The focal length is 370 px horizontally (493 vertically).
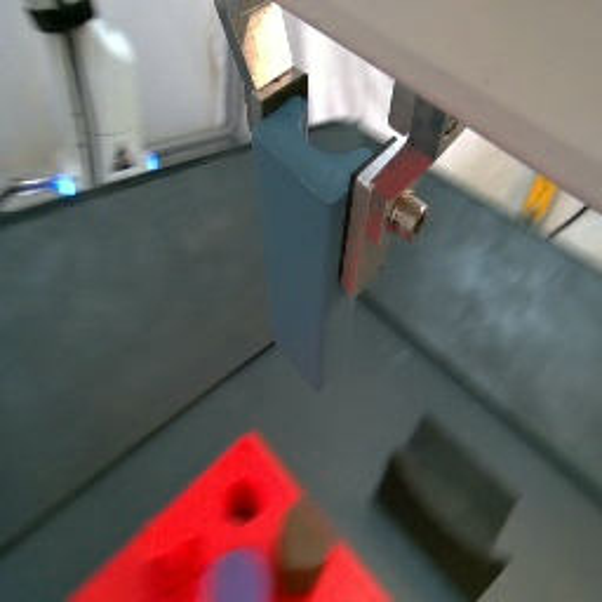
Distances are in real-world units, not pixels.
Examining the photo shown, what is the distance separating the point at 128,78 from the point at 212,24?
525 millimetres

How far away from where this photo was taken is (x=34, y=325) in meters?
0.35

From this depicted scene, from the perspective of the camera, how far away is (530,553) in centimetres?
40.6

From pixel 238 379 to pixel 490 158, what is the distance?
51.7 cm

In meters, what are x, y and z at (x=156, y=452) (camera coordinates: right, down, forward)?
(-0.155, 0.126, 0.412)

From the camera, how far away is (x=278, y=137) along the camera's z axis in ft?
0.40

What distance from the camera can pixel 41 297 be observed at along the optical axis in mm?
361

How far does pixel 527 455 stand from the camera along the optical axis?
1.609ft

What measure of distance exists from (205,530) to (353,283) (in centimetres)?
26.5

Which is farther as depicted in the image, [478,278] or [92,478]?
[478,278]

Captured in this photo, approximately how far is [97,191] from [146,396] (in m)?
0.18

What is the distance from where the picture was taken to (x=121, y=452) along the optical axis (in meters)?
0.40

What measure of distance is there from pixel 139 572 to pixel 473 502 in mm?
355

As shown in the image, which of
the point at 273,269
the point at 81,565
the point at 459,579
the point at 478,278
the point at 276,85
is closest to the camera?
the point at 276,85

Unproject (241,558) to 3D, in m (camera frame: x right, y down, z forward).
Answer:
(-0.031, 0.113, 0.216)

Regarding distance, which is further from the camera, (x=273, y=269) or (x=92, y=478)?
(x=92, y=478)

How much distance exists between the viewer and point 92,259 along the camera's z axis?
39.5 centimetres

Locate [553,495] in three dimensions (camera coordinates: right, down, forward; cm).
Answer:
(32.6, 18.0, 45.7)

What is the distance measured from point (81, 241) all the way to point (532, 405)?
0.59 meters

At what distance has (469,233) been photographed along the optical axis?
58.7cm

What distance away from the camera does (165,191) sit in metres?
0.45

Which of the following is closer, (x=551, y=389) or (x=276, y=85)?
(x=276, y=85)

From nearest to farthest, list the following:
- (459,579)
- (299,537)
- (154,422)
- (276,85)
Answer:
(276,85)
(299,537)
(459,579)
(154,422)
